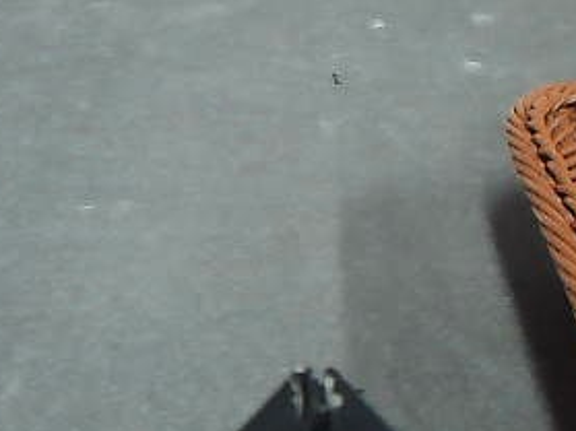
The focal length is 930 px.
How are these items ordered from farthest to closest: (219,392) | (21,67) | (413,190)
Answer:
1. (21,67)
2. (413,190)
3. (219,392)

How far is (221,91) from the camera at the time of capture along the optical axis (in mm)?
506

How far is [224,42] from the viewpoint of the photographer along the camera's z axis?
56.4 centimetres

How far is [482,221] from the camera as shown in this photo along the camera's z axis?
388 millimetres

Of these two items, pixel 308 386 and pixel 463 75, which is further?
pixel 463 75

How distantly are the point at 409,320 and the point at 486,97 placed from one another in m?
0.190

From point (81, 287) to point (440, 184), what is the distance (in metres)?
0.162

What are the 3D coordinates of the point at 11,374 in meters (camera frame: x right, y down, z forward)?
(-0.094, 0.054, 0.322)

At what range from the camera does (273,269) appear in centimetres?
36.7

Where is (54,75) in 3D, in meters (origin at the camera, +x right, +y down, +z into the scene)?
(-0.131, -0.079, 0.532)

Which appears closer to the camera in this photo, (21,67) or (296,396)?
(296,396)

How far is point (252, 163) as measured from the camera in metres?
0.438

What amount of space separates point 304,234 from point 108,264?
0.080 metres

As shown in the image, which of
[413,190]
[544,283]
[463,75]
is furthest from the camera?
[463,75]

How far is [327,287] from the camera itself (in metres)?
0.355

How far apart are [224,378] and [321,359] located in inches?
1.33

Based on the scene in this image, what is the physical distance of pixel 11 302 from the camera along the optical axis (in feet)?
1.167

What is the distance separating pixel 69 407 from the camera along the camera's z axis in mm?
307

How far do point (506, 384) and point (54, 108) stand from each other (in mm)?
295

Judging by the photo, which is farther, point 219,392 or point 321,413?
point 219,392

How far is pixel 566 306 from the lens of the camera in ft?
1.109

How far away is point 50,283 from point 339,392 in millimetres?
261

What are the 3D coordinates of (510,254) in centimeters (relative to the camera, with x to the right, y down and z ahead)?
(8.8, 1.6, 36.8)
